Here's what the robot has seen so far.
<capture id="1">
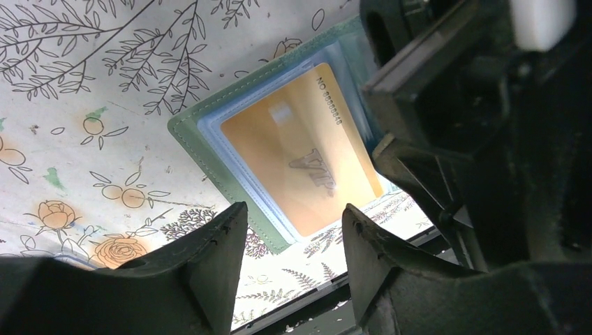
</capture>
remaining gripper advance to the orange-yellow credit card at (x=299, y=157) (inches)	0.7
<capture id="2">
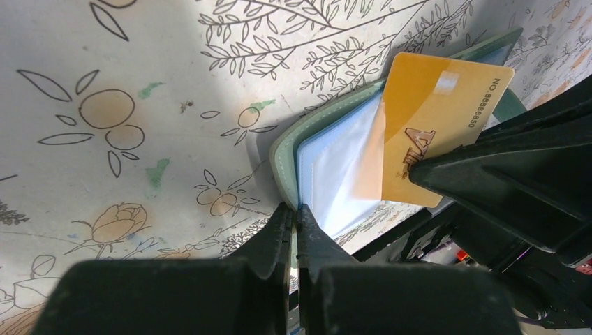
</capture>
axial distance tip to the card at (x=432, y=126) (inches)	1.1
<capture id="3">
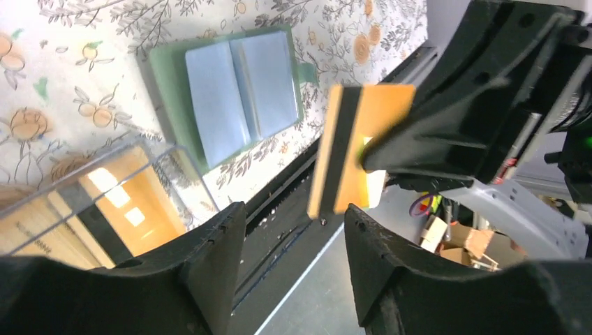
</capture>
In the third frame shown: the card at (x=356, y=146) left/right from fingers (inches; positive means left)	-1.4
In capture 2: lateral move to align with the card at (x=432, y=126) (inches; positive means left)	-2.7
